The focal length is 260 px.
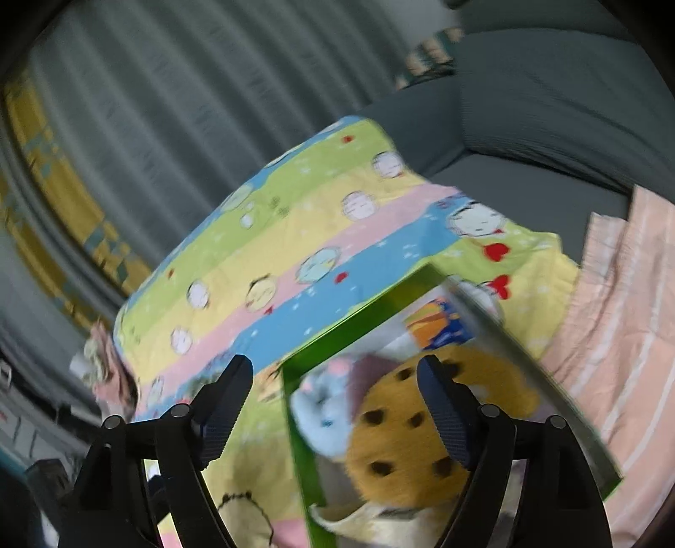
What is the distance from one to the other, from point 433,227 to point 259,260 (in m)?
0.40

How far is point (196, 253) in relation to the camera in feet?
1.94

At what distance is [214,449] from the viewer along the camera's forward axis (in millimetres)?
69

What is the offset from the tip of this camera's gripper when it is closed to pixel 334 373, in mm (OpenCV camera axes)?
(-2, 38, 93)

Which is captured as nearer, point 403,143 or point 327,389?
point 327,389

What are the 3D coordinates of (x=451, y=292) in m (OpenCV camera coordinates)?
(0.120, 0.004, 0.251)

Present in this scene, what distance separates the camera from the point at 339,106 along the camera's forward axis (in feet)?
2.95

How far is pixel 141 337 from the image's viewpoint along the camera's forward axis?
1.987 ft

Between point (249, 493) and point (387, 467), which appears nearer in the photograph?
point (387, 467)

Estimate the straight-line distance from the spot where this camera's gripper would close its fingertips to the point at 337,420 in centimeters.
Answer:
10.3

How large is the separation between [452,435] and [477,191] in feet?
1.68

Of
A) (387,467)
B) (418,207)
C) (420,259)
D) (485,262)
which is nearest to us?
(387,467)

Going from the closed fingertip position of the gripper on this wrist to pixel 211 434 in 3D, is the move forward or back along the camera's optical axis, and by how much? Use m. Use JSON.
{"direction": "back", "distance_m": 0.061}

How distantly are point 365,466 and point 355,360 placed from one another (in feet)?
0.32

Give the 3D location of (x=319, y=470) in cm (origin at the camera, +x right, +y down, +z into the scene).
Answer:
(-1.4, 16.6, 19.7)

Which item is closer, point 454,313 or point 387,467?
point 387,467

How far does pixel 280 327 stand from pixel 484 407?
407 mm

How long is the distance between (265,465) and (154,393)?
20.04 inches

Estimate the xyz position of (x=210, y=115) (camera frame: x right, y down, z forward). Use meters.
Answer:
(-0.472, -0.656, 0.740)

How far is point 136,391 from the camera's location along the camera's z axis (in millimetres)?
615

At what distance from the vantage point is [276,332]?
0.45 m

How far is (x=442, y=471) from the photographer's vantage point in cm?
10.4

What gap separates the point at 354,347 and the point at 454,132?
66.1 cm

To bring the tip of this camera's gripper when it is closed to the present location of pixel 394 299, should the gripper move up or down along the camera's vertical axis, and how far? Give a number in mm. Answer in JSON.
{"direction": "up", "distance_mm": 25}

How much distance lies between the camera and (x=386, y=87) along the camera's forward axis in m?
0.90

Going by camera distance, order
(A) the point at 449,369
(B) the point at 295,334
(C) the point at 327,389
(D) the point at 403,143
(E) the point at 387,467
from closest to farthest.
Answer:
(E) the point at 387,467, (A) the point at 449,369, (C) the point at 327,389, (B) the point at 295,334, (D) the point at 403,143

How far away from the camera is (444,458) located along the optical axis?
11.1 centimetres
